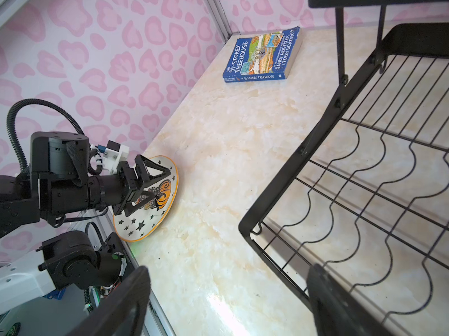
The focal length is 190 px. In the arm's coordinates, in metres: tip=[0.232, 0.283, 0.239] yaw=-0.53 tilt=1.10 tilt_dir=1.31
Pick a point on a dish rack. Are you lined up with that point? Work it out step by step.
Dish rack: pixel (376, 207)
Where the gripper would land if it went straight down: (301, 288)
Error right in the image ≈ 0.122 m
Error up in the image ≈ 0.090 m
Image right, in the arm's axes = (cos(yaw), sin(yaw)) = (cos(-0.53), sin(-0.53)) = (0.863, -0.506)
Image up, in the arm's axes = (-sin(yaw), cos(yaw)) = (0.506, 0.863)
Move = error right · image right + error up · image up = 0.122 · (0.863, -0.506) + 0.090 · (0.506, 0.863) = (0.151, 0.016) m
Target = tip + move = (0.232, 0.283) + (0.151, 0.016) = (0.383, 0.299) m
Distance to move = √(0.151² + 0.016²) = 0.152 m
Lined up (within 0.02 m)? 0.152 ≥ 0.02, so no
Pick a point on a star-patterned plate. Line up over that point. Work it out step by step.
Star-patterned plate: pixel (135, 226)
Where the gripper would land if it went straight down: (301, 288)
Error right in the image ≈ -0.364 m
Error up in the image ≈ 0.133 m
Image right, in the arm's axes = (cos(yaw), sin(yaw)) = (cos(-0.53), sin(-0.53)) = (0.863, -0.506)
Image up, in the arm's axes = (-sin(yaw), cos(yaw)) = (0.506, 0.863)
Move = error right · image right + error up · image up = -0.364 · (0.863, -0.506) + 0.133 · (0.506, 0.863) = (-0.247, 0.299) m
Target = tip + move = (0.232, 0.283) + (-0.247, 0.299) = (-0.015, 0.582) m
Distance to move = √((-0.247)² + 0.299²) = 0.388 m
Lined up to begin with (within 0.02 m)? 0.388 ≥ 0.02, so no
